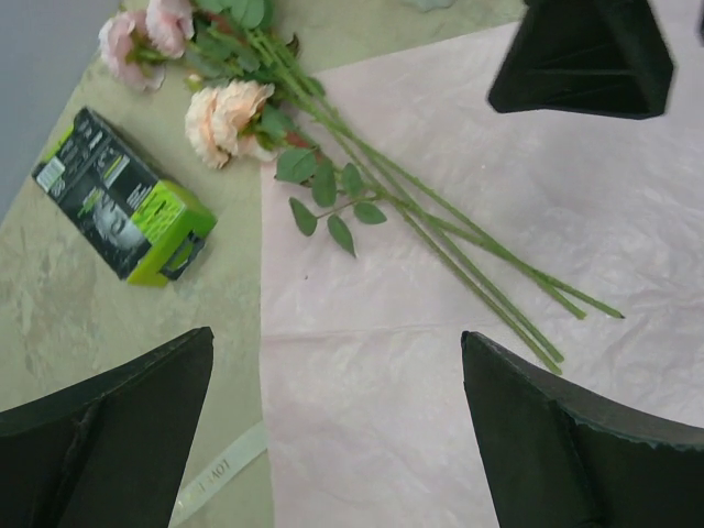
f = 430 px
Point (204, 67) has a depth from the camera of 0.429 meters.
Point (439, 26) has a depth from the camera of 0.418 meters.
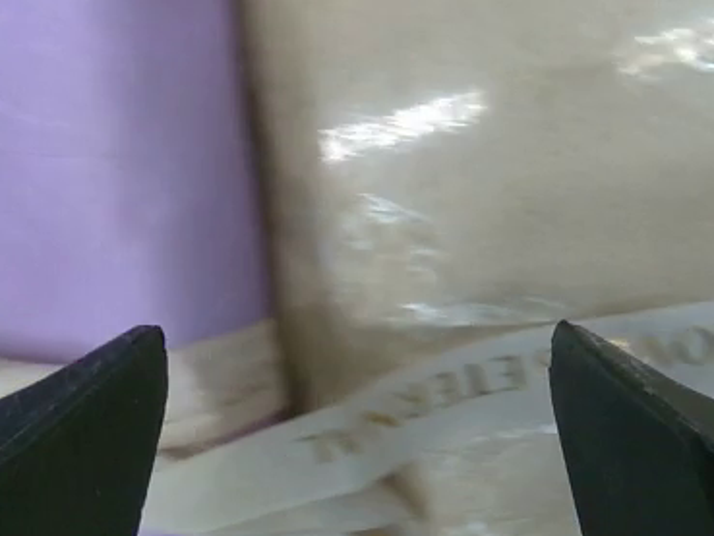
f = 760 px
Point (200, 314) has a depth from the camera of 0.194 meters.
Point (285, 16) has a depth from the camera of 0.212 meters.
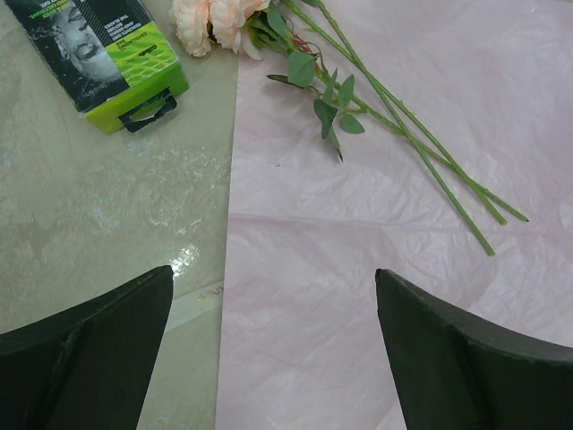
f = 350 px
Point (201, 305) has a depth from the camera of 0.348 meters.
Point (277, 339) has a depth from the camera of 0.352 meters.
